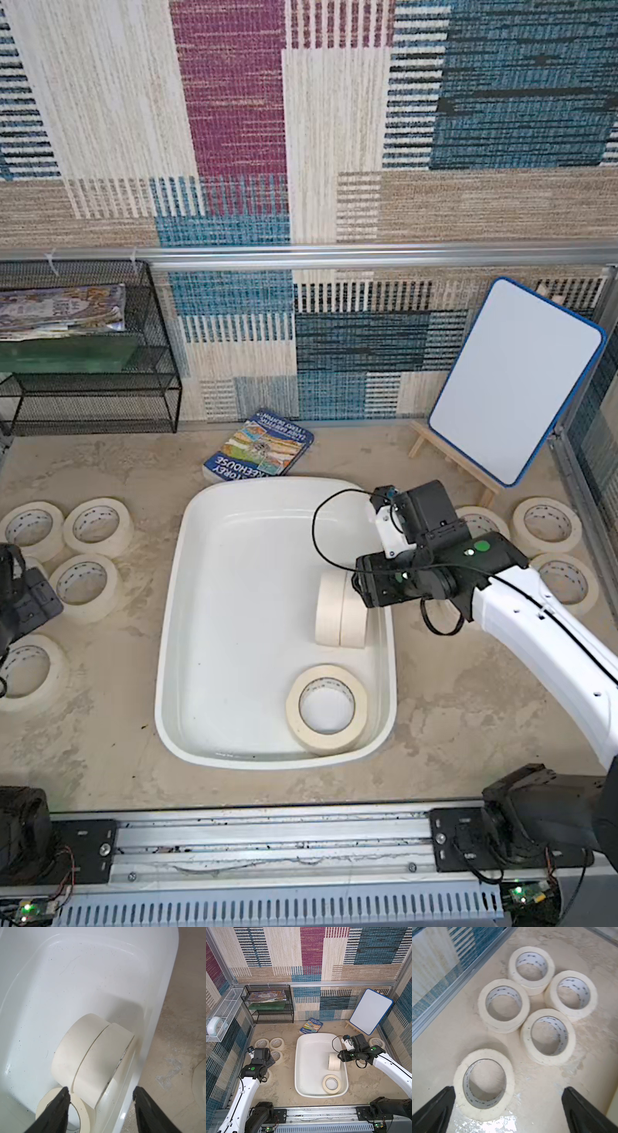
Report the depth value at the flat roll at pixel (85, 1115). Use a full sentence. The distance between the camera and the flat roll at pixel (85, 1115) comes out to 21.0 centimeters.
With depth held fixed, what translation aligns the gripper with the flat roll at pixel (85, 1115)? Use a full sentence. The end effector points straight at the flat roll at pixel (85, 1115) after shifting 3.2 centimeters to the left and 13.7 centimeters down.
